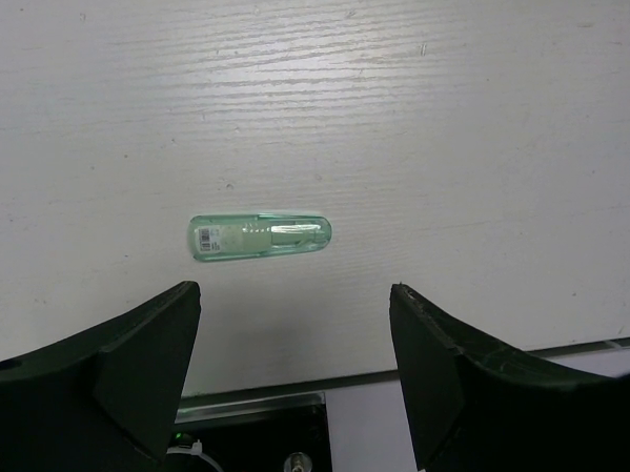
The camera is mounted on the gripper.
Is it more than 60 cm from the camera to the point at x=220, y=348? No.
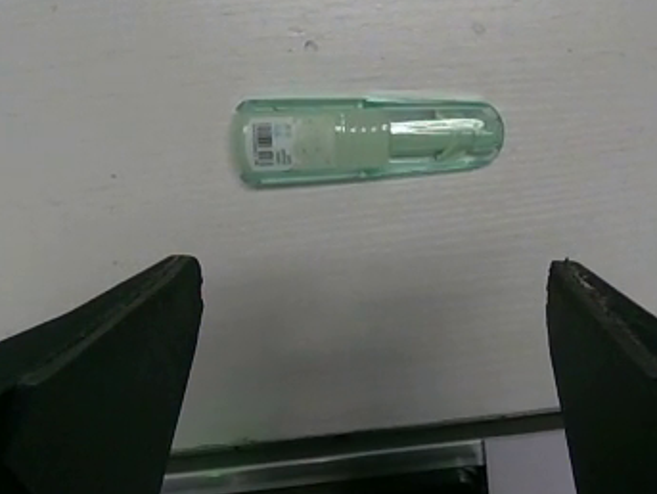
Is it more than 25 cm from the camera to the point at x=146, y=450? No.
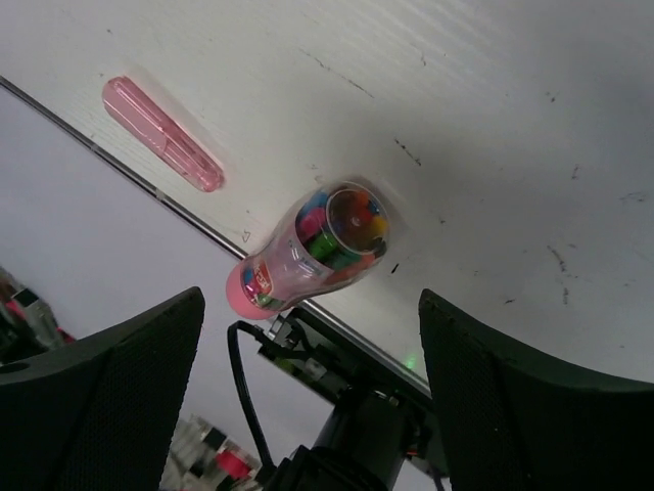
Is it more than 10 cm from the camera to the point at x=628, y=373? Yes.
